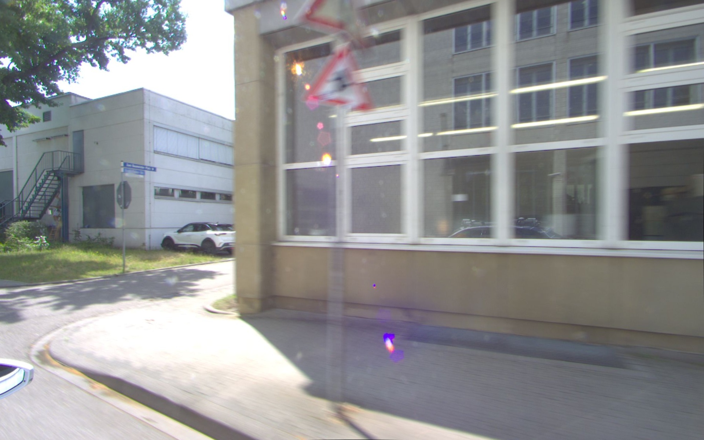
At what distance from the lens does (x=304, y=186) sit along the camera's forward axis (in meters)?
6.55

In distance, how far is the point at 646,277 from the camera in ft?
12.8

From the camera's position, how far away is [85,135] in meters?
20.0

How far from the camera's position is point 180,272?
11.2 meters

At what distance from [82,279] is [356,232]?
28.9 ft

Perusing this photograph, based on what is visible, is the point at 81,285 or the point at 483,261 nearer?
the point at 483,261

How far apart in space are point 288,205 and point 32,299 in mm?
5677

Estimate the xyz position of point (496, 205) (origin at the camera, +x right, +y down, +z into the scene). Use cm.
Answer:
(191, -27, 476)

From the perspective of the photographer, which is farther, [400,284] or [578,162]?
[578,162]

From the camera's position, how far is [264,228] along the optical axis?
5.73 m

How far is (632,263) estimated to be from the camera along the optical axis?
156 inches

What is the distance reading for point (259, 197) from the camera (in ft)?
18.6

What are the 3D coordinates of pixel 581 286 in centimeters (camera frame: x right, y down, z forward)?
(264, 67, 416)

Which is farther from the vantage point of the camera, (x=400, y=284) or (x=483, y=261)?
(x=400, y=284)

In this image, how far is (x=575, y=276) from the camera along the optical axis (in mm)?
4184

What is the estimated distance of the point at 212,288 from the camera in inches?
343

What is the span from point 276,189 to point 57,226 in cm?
2124

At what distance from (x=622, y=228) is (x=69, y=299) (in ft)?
31.1

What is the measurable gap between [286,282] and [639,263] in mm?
4677

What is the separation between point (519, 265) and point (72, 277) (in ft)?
37.4

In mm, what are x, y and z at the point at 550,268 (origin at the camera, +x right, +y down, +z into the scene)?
(2370, 474, 4296)

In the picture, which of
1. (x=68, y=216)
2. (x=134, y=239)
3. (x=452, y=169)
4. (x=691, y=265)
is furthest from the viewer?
(x=68, y=216)

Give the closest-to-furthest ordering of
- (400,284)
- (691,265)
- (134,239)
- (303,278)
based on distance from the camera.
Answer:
(691,265)
(400,284)
(303,278)
(134,239)
